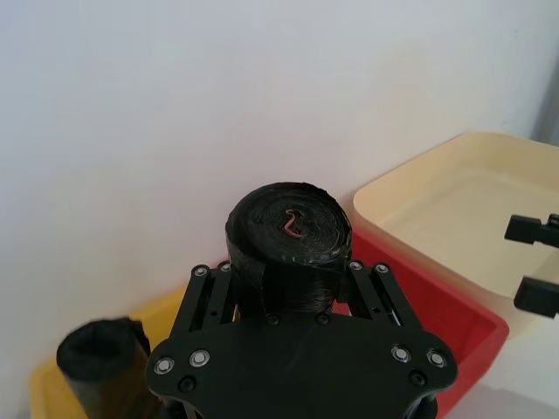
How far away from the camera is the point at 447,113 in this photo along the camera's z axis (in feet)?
1.870

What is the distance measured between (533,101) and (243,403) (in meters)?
0.945

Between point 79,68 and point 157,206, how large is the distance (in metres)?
0.122

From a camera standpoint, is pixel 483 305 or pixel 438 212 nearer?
pixel 483 305

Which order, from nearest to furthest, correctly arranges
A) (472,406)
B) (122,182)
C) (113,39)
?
1. (113,39)
2. (122,182)
3. (472,406)

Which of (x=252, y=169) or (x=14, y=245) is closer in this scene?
(x=14, y=245)

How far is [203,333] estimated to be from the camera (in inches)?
4.72

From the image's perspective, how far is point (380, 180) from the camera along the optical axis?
508mm

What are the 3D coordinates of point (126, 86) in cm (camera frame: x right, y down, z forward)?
(-11.3, -9.2, 25.3)

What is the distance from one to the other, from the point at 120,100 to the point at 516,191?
0.651 metres

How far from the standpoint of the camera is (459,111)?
1.935ft

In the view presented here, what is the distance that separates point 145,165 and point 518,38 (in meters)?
0.690

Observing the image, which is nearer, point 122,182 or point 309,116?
point 122,182

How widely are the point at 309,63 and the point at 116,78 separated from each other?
19.3 centimetres

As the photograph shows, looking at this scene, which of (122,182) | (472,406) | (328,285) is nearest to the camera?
(328,285)

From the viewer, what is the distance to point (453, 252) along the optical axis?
50.4 centimetres

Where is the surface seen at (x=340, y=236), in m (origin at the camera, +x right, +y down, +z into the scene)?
(0.025, 0.011, 0.140)

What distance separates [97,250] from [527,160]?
67.7 cm

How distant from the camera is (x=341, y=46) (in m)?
0.373

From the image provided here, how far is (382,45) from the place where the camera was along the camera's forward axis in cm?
41.2

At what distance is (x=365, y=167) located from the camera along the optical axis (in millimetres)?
487

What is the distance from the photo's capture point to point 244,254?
135 mm

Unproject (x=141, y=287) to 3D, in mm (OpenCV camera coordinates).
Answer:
(-130, 73, 325)
